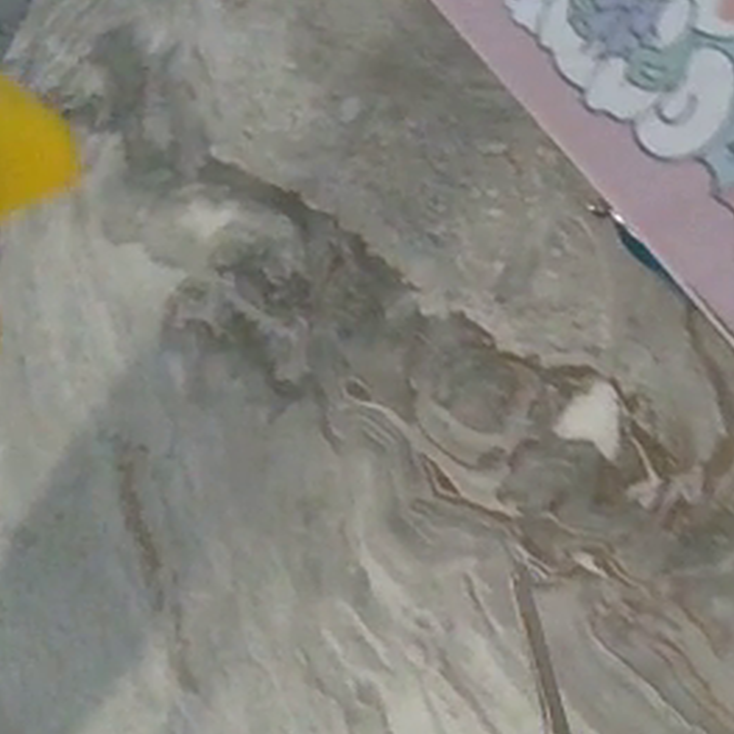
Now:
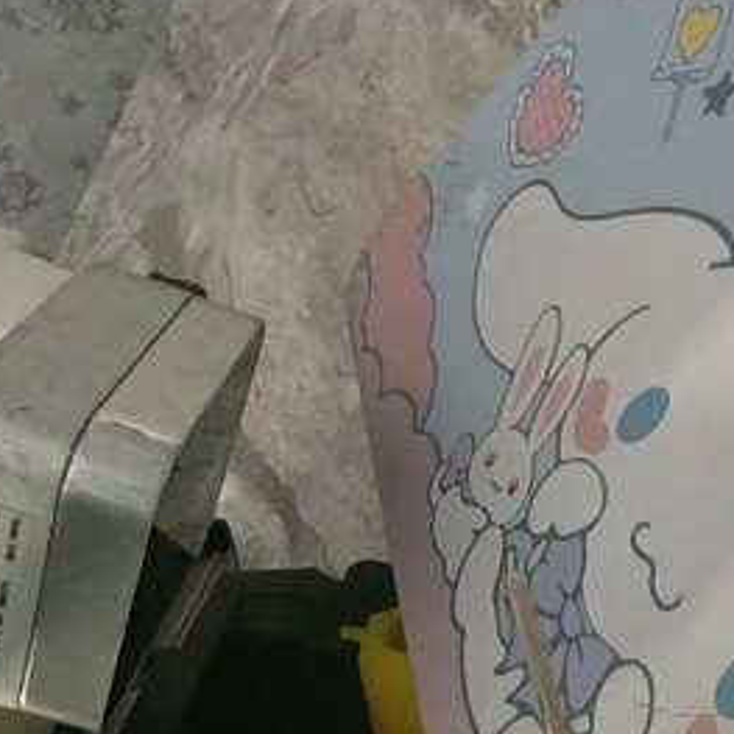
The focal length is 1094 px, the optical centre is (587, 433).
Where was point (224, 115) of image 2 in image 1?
out of view
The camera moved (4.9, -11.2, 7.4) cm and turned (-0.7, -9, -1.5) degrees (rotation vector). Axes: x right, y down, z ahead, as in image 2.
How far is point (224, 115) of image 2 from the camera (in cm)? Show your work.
In image 1: out of view, so can't triangulate
Depth by eye: about 47.3 cm
